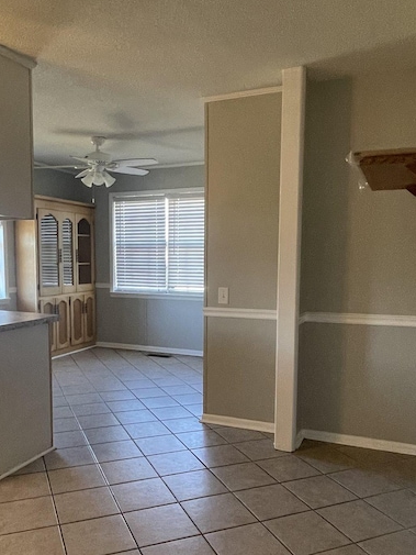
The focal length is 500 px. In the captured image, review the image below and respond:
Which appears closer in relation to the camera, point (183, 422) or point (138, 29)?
point (138, 29)

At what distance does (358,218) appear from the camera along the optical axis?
3.40m

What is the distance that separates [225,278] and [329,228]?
32.5 inches

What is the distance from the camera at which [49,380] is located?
3.26 m

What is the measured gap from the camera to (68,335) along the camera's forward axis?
21.2ft

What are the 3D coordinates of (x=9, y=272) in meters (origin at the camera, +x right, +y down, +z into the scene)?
(-2.40, -0.06, 5.85)

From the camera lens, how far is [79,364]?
5.89 metres

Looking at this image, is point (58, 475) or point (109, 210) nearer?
point (58, 475)

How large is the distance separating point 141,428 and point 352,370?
64.0 inches

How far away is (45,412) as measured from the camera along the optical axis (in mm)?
3179

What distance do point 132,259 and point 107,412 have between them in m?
3.04

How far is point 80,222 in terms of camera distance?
671 centimetres

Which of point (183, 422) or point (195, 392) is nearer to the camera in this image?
point (183, 422)

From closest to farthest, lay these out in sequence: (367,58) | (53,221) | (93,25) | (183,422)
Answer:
1. (93,25)
2. (367,58)
3. (183,422)
4. (53,221)

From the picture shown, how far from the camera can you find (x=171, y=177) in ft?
21.2

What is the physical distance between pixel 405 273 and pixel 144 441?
2112mm

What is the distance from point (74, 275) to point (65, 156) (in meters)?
1.54

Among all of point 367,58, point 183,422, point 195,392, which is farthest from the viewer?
point 195,392

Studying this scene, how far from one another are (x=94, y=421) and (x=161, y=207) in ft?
11.2

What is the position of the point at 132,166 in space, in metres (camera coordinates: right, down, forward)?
(-0.76, -1.09, 4.99)

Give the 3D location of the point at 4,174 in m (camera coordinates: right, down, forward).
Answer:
(-1.22, -0.61, 2.96)

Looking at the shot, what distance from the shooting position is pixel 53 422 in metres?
3.60

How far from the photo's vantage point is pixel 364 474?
3021 millimetres
